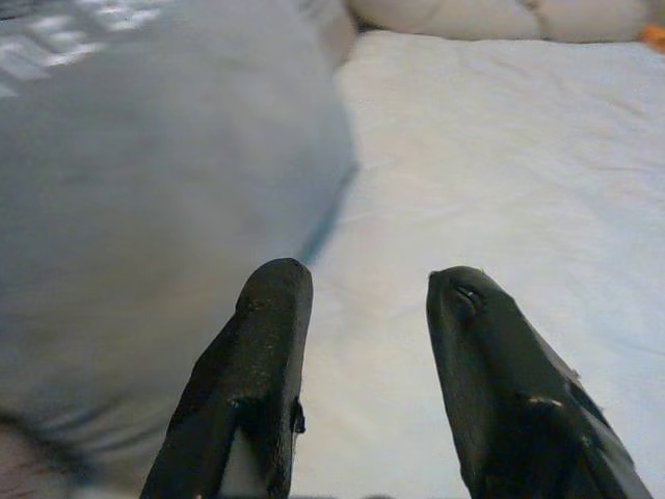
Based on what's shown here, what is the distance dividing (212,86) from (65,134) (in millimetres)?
84

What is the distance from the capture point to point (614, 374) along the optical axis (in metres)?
0.33

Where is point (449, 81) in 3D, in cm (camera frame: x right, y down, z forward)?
(21.8, -33.5, 82.7)

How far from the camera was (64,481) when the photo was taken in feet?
0.72

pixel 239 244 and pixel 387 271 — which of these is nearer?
pixel 239 244

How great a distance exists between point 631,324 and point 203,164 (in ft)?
1.21

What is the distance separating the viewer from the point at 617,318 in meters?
0.37

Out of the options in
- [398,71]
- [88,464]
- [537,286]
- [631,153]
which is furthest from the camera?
[398,71]

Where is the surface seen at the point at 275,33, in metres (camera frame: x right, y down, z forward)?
(-0.045, -0.158, 0.305)

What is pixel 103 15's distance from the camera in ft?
0.68

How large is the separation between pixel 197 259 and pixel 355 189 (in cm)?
32.0

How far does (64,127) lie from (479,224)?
396 millimetres

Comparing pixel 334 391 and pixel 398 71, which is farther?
pixel 398 71

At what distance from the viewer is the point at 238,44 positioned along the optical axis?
264 millimetres

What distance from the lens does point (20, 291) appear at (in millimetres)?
175

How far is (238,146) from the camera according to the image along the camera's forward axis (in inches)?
9.25

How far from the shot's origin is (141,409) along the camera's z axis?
21.7 centimetres

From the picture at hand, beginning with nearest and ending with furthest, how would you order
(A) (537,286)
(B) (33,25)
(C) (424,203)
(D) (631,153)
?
(B) (33,25)
(A) (537,286)
(C) (424,203)
(D) (631,153)

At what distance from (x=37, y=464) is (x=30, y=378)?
0.179 ft

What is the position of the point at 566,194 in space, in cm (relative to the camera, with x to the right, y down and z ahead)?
(27.9, -7.1, 51.6)

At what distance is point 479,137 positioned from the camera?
63.2 centimetres

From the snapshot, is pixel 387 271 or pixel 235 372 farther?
pixel 387 271

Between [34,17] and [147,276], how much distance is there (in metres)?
0.12
